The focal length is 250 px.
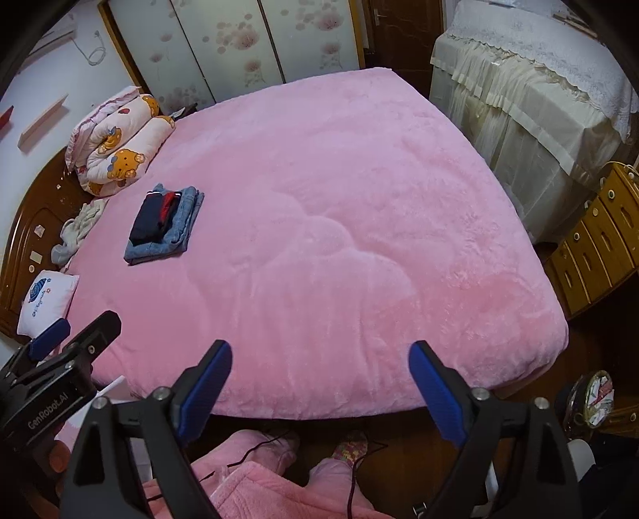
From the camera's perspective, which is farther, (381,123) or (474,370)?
(381,123)

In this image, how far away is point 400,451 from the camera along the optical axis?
0.719 metres

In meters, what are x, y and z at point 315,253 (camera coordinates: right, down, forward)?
(-0.011, -0.045, 0.531)

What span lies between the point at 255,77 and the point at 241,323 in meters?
2.226

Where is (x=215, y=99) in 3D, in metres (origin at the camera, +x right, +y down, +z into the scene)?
(-1.012, -1.681, 1.755)

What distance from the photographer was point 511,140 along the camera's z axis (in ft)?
2.602

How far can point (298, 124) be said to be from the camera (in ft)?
2.839

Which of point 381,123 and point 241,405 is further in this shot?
point 381,123

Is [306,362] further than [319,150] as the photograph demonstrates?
No

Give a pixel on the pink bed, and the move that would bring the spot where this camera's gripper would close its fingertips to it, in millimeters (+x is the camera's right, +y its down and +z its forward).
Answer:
(359,240), offset (84, -110, 397)

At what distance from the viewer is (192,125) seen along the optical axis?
3.890 feet

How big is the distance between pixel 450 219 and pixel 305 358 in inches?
17.34

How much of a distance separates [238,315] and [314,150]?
1.878 feet

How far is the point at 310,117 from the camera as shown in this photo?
880 millimetres

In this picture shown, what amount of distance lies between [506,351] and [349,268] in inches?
14.29

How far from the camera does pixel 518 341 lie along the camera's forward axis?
34.4 centimetres

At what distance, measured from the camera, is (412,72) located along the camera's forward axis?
1772 mm

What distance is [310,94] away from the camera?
1033 mm
